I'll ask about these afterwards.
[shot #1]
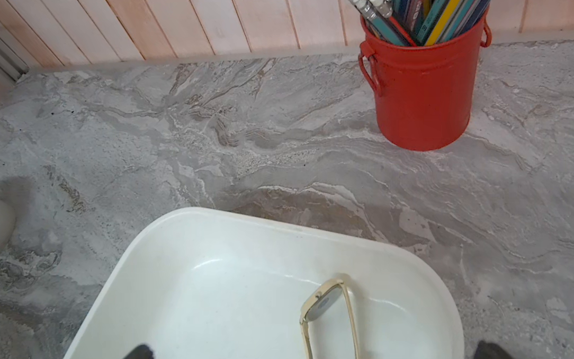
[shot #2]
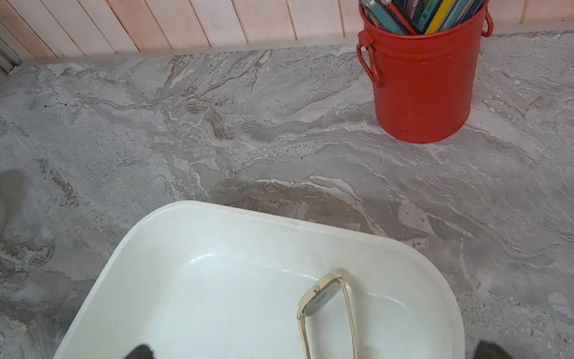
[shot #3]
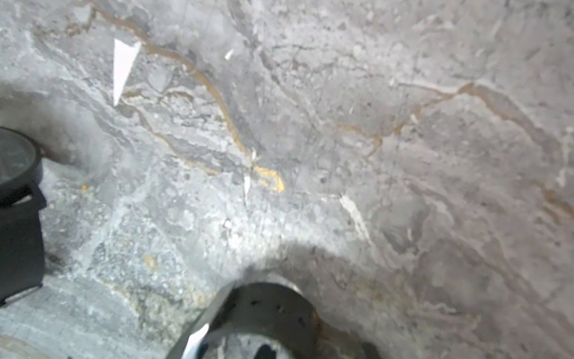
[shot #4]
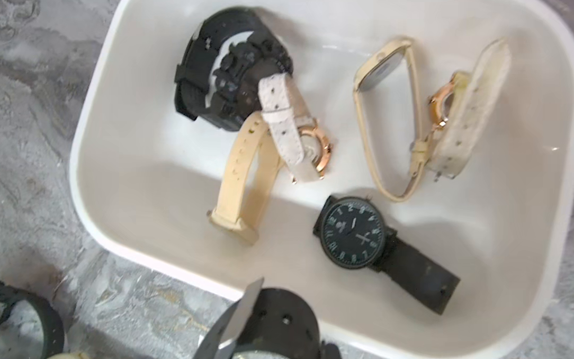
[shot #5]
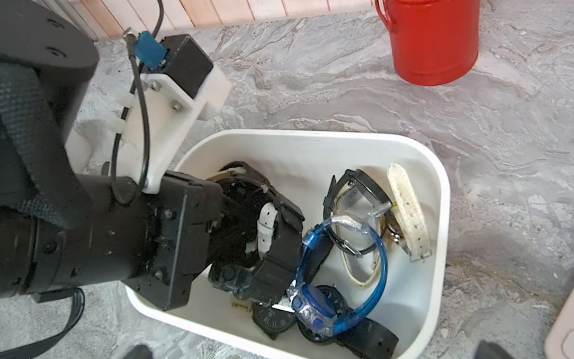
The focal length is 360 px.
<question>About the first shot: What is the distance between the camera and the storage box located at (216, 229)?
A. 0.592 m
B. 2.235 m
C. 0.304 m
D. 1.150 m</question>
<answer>C.</answer>
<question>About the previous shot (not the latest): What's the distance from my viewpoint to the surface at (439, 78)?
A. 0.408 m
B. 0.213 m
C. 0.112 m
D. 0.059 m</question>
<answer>B.</answer>
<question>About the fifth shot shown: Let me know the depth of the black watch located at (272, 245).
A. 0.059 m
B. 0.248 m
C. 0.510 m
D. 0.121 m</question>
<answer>B.</answer>
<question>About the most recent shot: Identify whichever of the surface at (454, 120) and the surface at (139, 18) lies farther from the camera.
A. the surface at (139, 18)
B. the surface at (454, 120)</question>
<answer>A.</answer>
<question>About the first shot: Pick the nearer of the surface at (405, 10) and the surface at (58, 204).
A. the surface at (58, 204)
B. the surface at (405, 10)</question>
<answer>B.</answer>
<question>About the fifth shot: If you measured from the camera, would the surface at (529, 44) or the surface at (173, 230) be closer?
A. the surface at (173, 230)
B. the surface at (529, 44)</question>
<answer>A.</answer>
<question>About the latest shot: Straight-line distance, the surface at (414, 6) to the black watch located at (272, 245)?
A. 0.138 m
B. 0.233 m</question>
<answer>B.</answer>
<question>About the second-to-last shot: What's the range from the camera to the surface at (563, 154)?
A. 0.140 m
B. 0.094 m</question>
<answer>A.</answer>
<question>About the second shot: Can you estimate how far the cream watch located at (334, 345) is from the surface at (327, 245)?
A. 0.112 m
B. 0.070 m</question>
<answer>B.</answer>
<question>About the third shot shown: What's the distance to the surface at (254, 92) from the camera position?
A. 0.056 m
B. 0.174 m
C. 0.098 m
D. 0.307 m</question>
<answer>C.</answer>
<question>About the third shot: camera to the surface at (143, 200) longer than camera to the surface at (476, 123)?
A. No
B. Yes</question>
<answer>B.</answer>
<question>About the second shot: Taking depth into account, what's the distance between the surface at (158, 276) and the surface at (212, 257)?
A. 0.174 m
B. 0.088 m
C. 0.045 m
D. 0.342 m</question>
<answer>C.</answer>
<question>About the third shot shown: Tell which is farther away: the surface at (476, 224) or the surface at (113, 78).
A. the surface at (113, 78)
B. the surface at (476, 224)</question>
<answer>A.</answer>
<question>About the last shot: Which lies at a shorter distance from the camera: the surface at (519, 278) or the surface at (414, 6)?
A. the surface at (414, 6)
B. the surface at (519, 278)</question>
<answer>B.</answer>
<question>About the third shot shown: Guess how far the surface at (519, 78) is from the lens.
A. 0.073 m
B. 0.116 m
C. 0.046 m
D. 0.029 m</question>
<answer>A.</answer>
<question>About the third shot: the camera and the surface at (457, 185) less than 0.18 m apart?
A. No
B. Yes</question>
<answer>B.</answer>
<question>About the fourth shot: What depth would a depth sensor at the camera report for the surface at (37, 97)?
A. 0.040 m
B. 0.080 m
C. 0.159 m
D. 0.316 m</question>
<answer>D.</answer>
